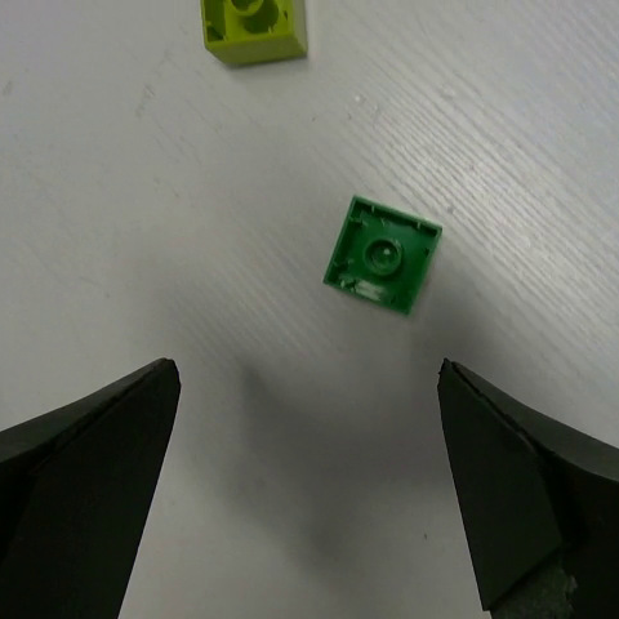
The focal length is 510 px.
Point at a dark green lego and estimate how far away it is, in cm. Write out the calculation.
Pixel: (384, 248)
Opposite edges: (338, 238), (426, 271)
Apparent size = √((426 - 338)² + (271 - 238)²) = 94 px
True size ≈ 3.2 cm
Distance from the camera = focal length · true size / apparent size = 510 · 3.2 / 94 = 17.4 cm
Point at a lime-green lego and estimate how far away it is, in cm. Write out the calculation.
Pixel: (244, 31)
Opposite edges: (204, 32), (306, 32)
Apparent size = 306 - 204 = 102 px
True size ≈ 3.5 cm
Distance from the camera = focal length · true size / apparent size = 510 · 3.5 / 102 = 17.5 cm
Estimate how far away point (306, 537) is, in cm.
21.2
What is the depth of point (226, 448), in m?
0.214
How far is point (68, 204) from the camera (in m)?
0.214
